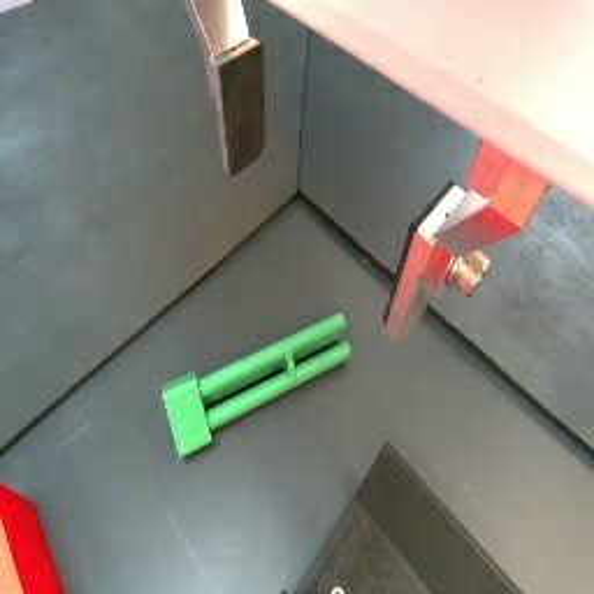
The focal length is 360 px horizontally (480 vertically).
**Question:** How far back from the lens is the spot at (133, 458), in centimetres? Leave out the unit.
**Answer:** 28.1

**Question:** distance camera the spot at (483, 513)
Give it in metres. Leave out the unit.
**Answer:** 0.262

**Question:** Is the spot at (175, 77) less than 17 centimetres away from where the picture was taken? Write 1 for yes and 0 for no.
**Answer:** 0

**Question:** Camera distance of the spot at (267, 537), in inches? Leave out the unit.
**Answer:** 10.1

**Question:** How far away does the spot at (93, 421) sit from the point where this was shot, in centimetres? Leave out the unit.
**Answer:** 29.5

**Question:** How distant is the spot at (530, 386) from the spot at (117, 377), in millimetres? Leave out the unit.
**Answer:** 347

